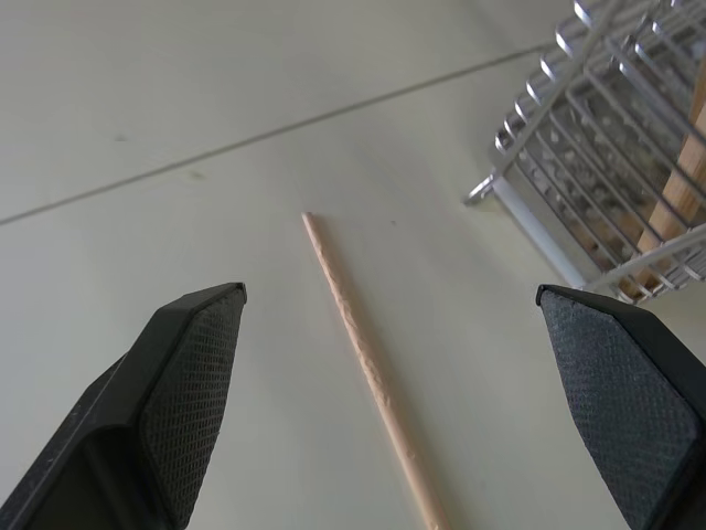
In this photo, of point (235, 322) and point (643, 361), the more distant one is point (235, 322).
Measured from the camera, point (78, 431) is 2.2in away.
Point (357, 252) has a depth from the camera of 7.4in.
The direct distance between point (235, 322) and point (78, 431) works out to 1.7in.
The camera sees point (619, 489) at a depth of 2.8in.
